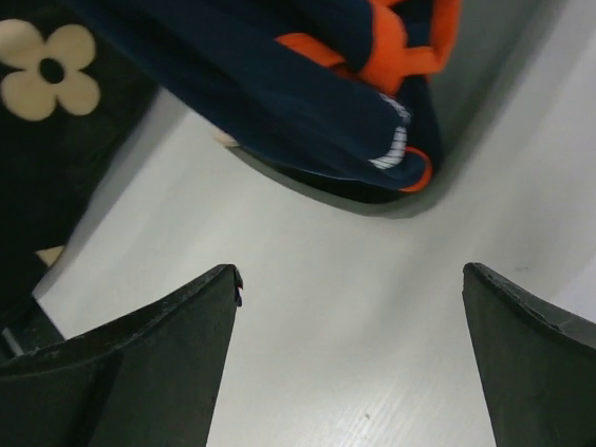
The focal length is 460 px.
viewer distance to point column 86, row 429 = 71 mm
point column 554, row 144–point column 86, row 429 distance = 366 mm
point column 107, row 427 or point column 68, row 69 nearer camera = point column 107, row 427
closer to camera (point column 182, row 420 vs point column 554, row 144) = point column 182, row 420
